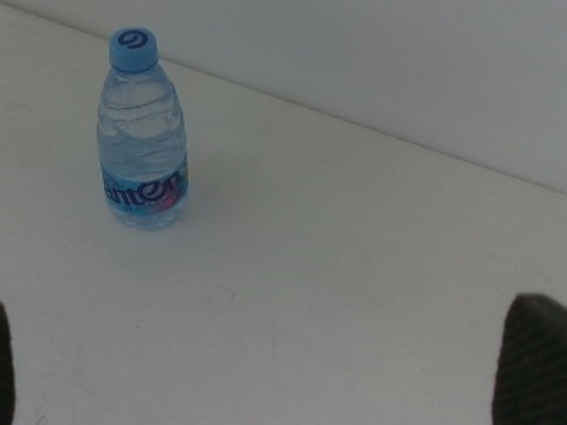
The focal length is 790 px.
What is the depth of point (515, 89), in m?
0.62
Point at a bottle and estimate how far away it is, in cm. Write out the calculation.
Location: (143, 138)
Opposite edges: (97, 130), (183, 126)
Size in pixels = sqrt((183 - 97)**2 + (130 - 126)**2) = 86 px
Actual size ~ 6.1 cm
Distance from the camera = focal length * actual size / size in pixels = 790 * 6.1 / 86 = 56.0 cm
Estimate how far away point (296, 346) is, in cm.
55.2
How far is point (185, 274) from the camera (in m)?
0.59
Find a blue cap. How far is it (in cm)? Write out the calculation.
Location: (134, 41)
Opposite edges: (110, 50), (155, 50)
Size in pixels = 155 - 110 = 45 px
Actual size ~ 3.1 cm
Distance from the camera = focal length * actual size / size in pixels = 790 * 3.1 / 45 = 54.4 cm
